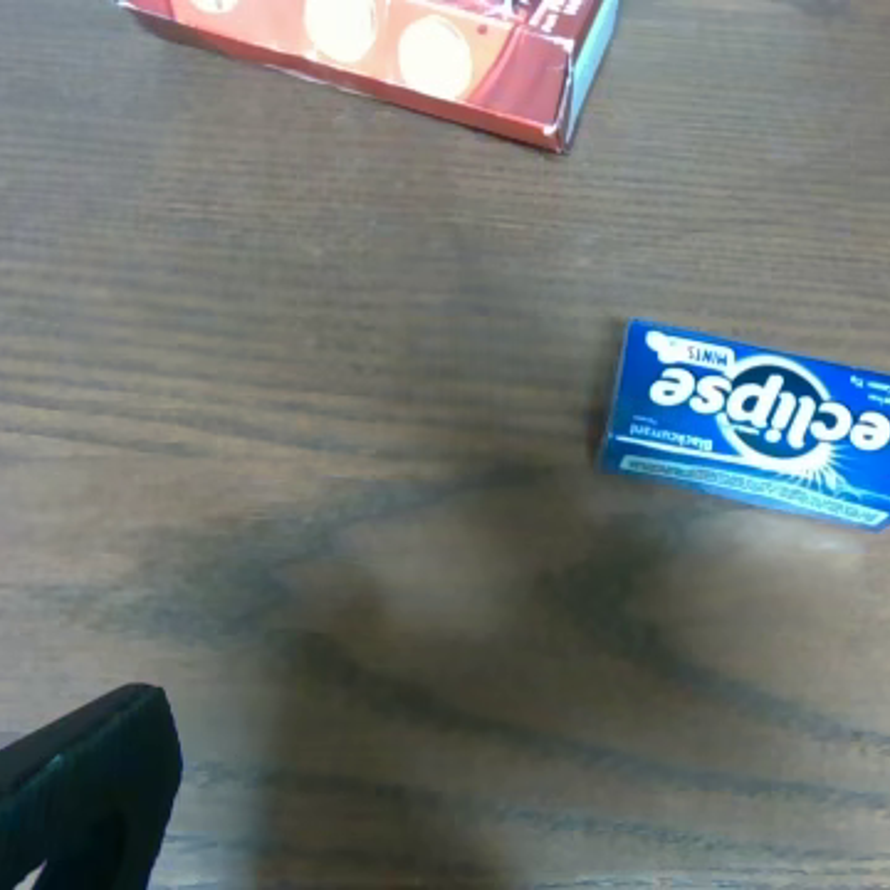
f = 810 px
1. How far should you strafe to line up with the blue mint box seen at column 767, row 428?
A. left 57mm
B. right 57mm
B
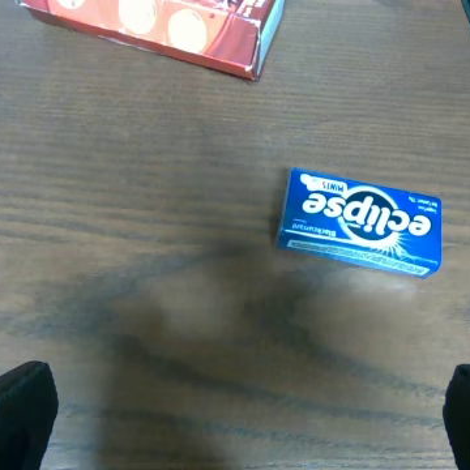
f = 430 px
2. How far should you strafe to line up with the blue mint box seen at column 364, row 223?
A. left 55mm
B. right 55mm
B
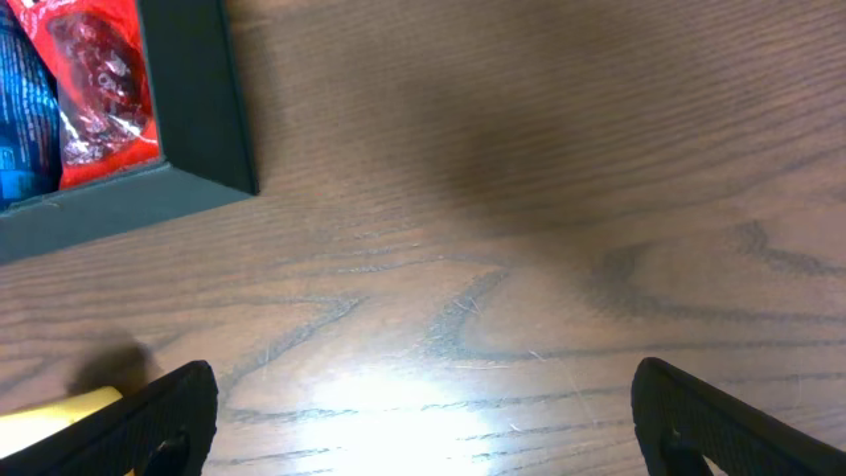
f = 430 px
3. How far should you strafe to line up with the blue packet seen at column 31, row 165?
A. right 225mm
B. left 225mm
B
